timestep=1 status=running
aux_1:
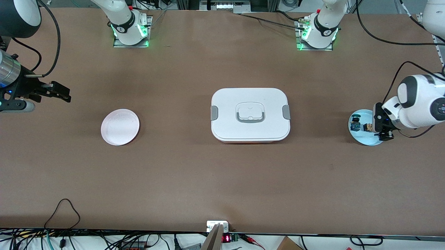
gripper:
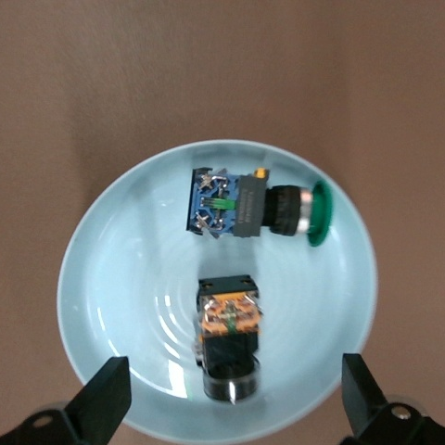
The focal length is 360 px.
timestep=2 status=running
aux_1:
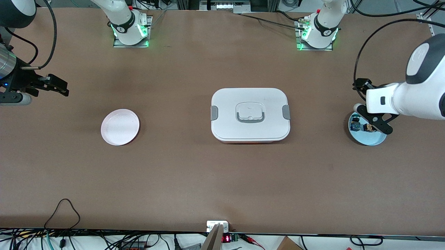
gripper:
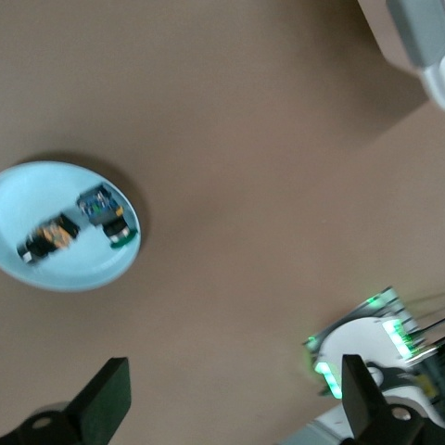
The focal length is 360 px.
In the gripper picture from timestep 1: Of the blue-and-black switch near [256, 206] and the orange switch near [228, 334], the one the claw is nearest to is the orange switch.
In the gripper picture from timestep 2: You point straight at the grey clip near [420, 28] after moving 13.5 centimeters to the right and 20.6 centimeters up.
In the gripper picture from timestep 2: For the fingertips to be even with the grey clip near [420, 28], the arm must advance 13.2 centimeters.
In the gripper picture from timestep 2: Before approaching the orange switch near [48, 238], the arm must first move 25.0 centimeters to the left and 2.5 centimeters up.
